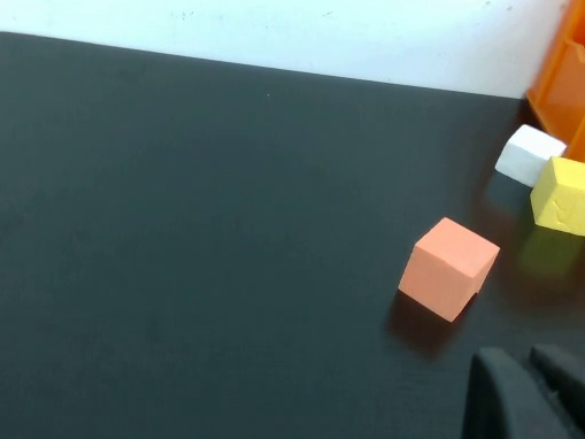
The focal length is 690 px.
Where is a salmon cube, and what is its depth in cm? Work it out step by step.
Pixel: (447, 267)
Opposite edges: (424, 306), (469, 230)
Size in pixels = √((469 − 424)² + (306 − 230)²) = 88 px
True size ≈ 5.2 cm
Depth = focal length × true size ÷ size in pixels = 690 × 5.2 ÷ 88 = 40.8 cm
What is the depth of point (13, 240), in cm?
40.1
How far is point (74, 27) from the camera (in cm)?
59.6
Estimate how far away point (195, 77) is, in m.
0.588
